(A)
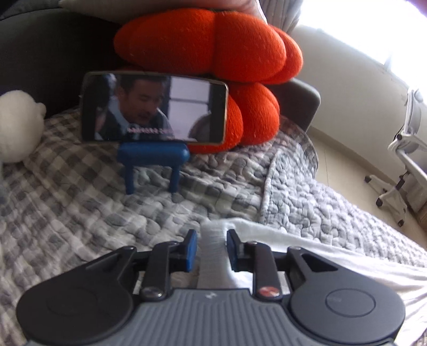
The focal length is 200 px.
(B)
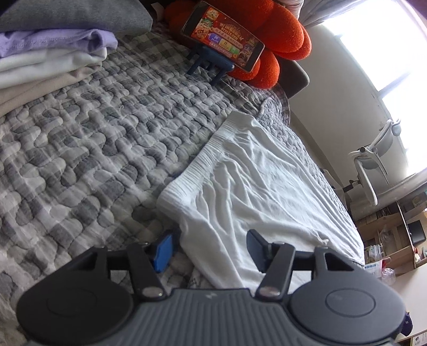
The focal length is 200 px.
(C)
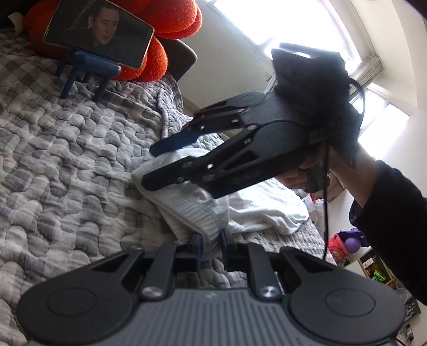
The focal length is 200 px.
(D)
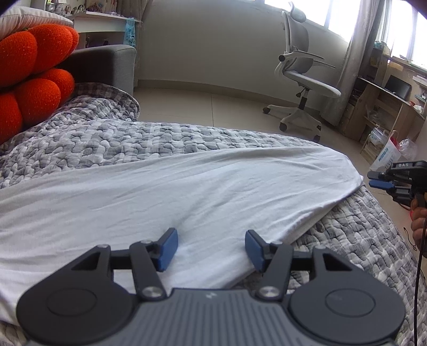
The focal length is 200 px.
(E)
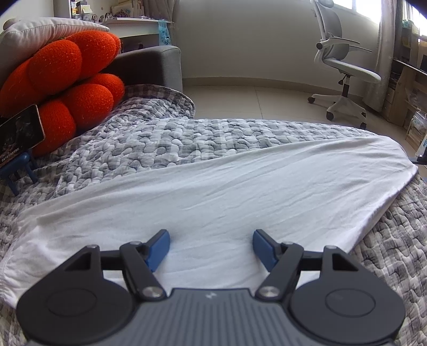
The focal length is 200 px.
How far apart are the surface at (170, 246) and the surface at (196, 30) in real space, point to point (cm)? 199 centimetres.
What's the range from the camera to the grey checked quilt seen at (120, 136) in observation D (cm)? 27 centimetres.
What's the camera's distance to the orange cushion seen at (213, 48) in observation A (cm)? 22 centimetres.
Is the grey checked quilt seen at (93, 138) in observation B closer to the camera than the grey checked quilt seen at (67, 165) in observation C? No.
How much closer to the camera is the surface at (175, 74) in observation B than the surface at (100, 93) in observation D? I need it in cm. 16 centimetres.
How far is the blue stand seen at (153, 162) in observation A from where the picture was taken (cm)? 20 centimetres.
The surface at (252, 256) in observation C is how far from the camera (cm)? 9 centimetres.
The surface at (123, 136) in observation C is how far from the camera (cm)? 21 centimetres.
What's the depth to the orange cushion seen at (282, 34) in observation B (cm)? 31 centimetres.
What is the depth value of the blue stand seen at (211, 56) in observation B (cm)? 28 centimetres.
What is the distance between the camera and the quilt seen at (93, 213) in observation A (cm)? 18 centimetres.
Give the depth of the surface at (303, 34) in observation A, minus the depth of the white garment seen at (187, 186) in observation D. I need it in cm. 108 centimetres.
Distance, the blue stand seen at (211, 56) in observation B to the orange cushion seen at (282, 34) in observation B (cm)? 19 centimetres.
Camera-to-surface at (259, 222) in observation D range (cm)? 18 centimetres.
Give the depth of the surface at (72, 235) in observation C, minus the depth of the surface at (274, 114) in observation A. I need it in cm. -22 centimetres.
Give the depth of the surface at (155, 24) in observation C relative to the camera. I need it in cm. 26 centimetres.
